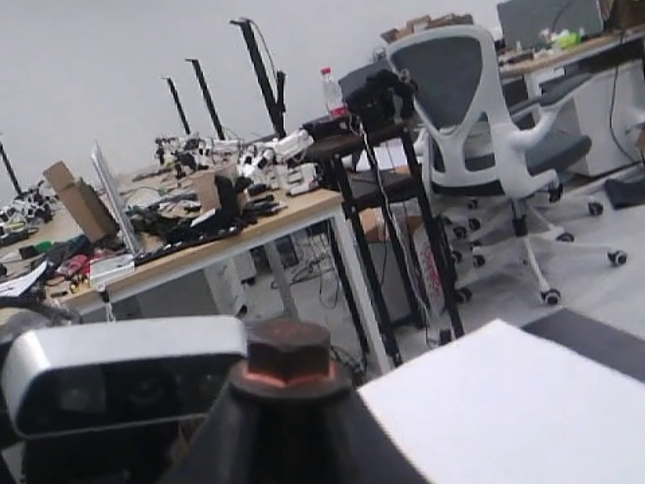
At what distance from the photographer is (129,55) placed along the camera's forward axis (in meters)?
4.294

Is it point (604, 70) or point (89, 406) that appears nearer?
point (89, 406)

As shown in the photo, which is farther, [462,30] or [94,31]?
[94,31]

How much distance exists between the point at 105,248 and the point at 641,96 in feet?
9.131

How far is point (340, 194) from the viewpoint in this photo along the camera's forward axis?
6.140 ft

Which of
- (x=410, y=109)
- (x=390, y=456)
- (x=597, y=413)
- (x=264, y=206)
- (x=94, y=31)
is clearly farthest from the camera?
(x=94, y=31)

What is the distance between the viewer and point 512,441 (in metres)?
0.627

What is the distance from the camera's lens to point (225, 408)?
0.329 ft

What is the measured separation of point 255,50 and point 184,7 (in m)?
2.484

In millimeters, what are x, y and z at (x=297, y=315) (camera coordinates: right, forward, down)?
(-115, 3016, 337)

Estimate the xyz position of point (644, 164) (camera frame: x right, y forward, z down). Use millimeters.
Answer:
(1533, 3252, -369)

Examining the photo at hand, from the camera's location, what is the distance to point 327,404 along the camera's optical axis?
0.339 ft

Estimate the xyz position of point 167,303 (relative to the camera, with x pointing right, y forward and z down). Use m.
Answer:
(-0.736, 3.088, 0.290)

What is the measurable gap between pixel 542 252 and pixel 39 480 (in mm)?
2812

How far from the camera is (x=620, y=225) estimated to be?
296.3 centimetres

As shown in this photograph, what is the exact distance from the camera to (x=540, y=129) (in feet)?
7.717

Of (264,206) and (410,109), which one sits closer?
(264,206)

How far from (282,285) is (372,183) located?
43.19 inches

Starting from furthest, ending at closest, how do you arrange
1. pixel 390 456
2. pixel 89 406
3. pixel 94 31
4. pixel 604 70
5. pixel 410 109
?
pixel 94 31 > pixel 604 70 > pixel 410 109 > pixel 89 406 > pixel 390 456

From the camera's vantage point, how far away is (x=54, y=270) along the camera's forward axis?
1.996m

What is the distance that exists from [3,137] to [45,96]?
0.380m

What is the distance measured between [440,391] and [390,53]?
1.904 m

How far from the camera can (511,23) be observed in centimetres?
380.6
